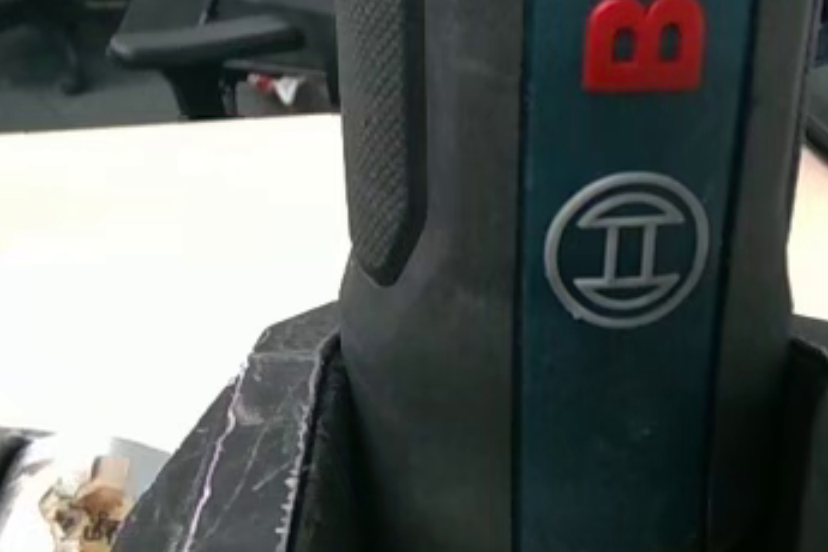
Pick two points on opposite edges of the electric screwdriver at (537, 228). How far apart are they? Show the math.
Real span ≈ 3.2 cm
Opposite edges: (351, 228), (786, 228)
Apparent span = 786 − 351 = 435 px
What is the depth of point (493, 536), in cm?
7.3
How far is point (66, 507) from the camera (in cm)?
23.4
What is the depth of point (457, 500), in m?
0.072
